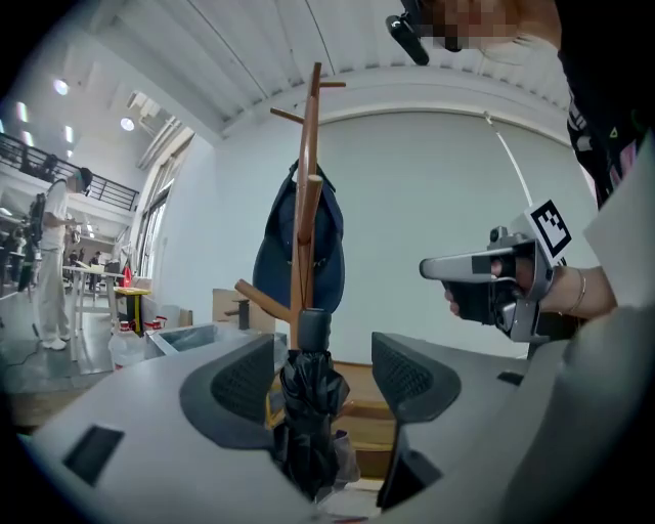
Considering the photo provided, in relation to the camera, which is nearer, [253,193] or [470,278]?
[470,278]

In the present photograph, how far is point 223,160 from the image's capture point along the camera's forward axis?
4.400 feet

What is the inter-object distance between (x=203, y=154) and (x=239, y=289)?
8.529 ft

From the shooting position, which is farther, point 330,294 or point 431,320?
point 431,320

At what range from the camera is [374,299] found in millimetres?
962

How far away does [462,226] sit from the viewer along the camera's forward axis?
2.868ft

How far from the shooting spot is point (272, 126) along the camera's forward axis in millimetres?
1208

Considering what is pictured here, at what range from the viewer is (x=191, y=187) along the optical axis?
1.474 metres

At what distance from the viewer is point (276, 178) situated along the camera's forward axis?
1044 millimetres

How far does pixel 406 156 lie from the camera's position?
1061mm

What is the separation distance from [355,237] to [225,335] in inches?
41.75

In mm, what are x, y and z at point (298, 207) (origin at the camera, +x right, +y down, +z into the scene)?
(-49, -89, 246)

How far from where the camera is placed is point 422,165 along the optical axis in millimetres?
1017

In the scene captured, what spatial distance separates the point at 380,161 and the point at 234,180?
128.6 cm

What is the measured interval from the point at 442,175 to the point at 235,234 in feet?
5.489

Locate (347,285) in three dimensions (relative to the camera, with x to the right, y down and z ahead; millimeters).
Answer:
(132, 164, 1031)

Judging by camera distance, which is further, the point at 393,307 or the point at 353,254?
the point at 353,254
